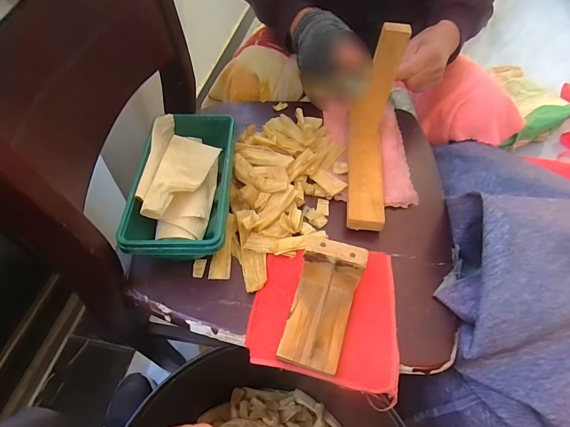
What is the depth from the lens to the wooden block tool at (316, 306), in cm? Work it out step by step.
Opposite edges: (339, 242), (305, 367)
Physical span across the view ≈ 12.8 cm
Span in pixels = √((339 − 305)² + (367 − 242)²) = 130 px
Focal length ≈ 340 px
Distance from the camera = focal length × physical span ÷ span in pixels = 340 × 12.8 ÷ 130 = 33.5 cm
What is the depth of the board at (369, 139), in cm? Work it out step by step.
Opposite edges: (387, 22), (357, 230)
Physical span across the view ≈ 26.3 cm
Span in pixels = √((387 − 357)² + (230 − 22)²) = 210 px
Distance from the camera = focal length × physical span ÷ span in pixels = 340 × 26.3 ÷ 210 = 42.6 cm
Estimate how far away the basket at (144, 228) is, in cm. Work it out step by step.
Opposite edges: (175, 114), (175, 260)
Physical span across the view ≈ 18.8 cm
Span in pixels = 260 − 114 = 146 px
Distance from the camera = focal length × physical span ÷ span in pixels = 340 × 18.8 ÷ 146 = 43.8 cm
